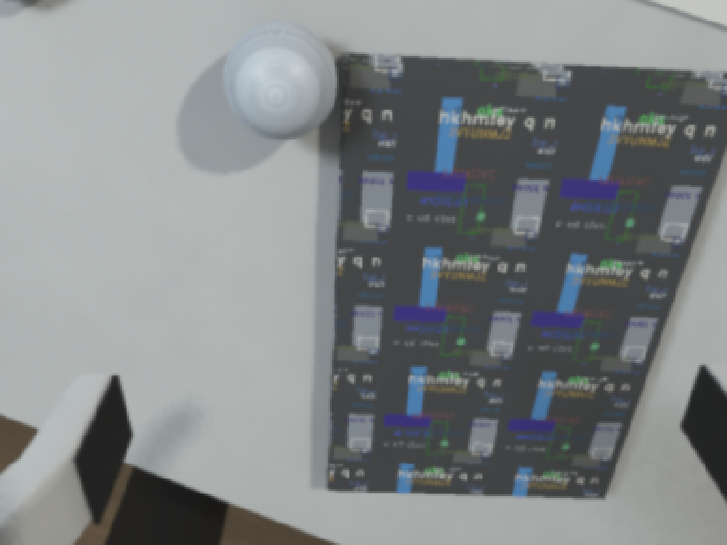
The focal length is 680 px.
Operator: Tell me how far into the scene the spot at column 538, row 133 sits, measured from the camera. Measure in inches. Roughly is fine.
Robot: 10 in
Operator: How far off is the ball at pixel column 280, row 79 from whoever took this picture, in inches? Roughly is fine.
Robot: 8 in
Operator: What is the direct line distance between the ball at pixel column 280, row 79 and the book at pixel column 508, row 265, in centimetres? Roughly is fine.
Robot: 12 cm
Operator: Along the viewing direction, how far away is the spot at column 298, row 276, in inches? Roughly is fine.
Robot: 11 in
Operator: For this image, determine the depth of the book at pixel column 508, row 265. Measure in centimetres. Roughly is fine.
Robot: 27 cm
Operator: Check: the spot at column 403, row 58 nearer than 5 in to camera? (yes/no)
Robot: No
